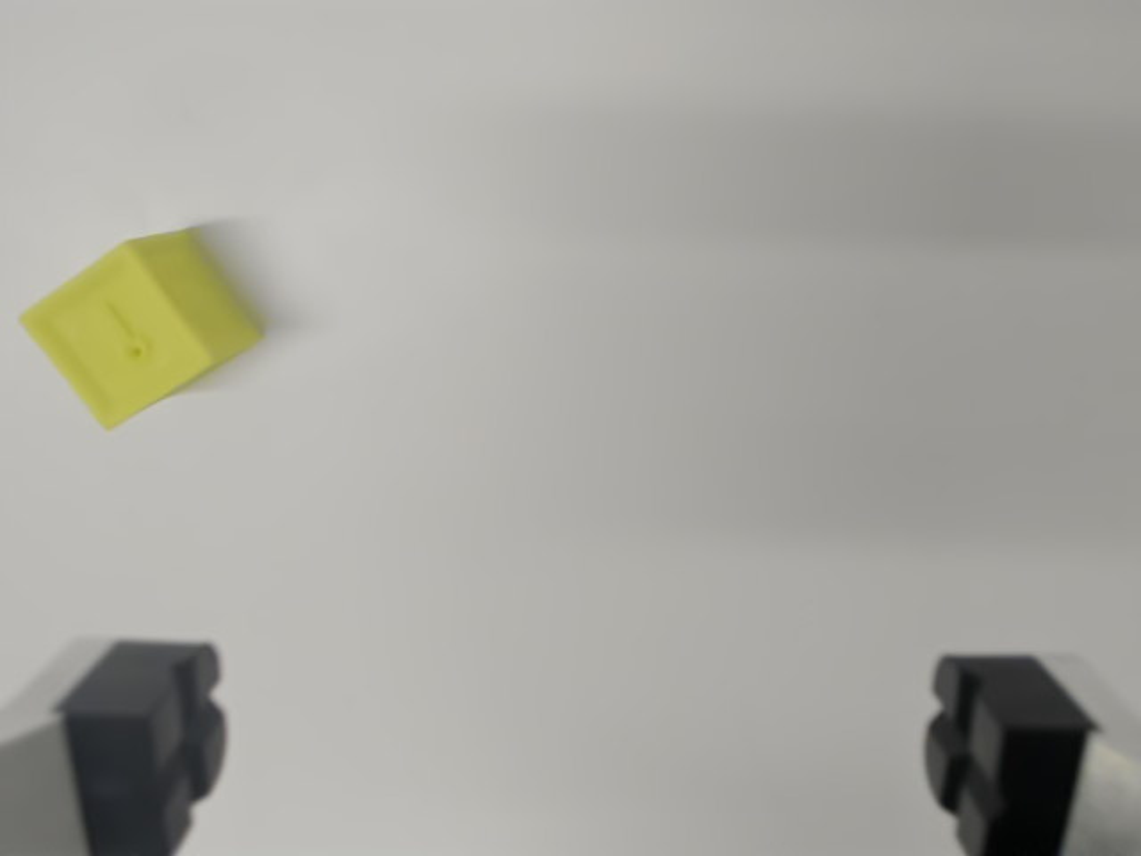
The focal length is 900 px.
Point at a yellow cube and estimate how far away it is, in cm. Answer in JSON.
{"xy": [143, 330], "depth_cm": 34.6}
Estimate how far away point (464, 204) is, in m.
0.381
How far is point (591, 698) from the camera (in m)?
0.447
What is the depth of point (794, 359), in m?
0.400
